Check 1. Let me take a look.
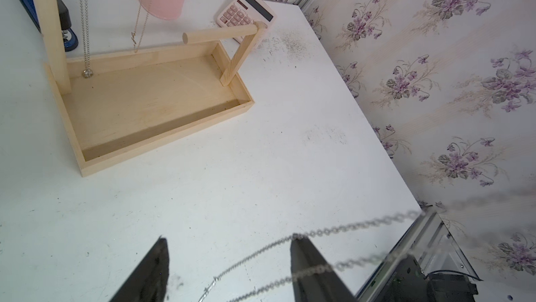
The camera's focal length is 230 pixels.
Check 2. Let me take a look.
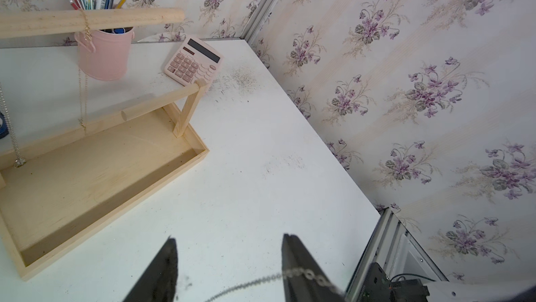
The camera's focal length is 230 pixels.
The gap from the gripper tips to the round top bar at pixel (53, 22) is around 22.8 cm.
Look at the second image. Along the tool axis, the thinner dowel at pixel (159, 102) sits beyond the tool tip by 24.2 cm.
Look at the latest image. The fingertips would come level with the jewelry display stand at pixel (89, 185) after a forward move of 21.3 cm.
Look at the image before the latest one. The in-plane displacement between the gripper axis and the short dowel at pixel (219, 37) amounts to 2.1 cm left and 3.7 cm up.
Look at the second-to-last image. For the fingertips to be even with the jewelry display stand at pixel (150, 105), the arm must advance 29.0 cm.
